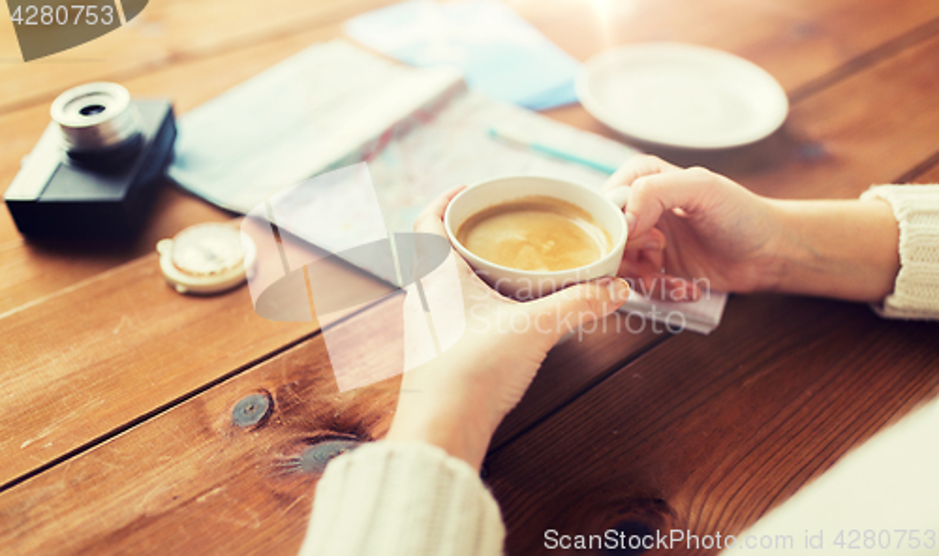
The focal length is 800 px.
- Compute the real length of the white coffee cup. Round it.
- Around 9 centimeters, longest side.
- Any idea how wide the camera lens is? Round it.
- Best guess: 5 centimeters.
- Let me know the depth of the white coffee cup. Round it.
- I'd say 41 centimeters.
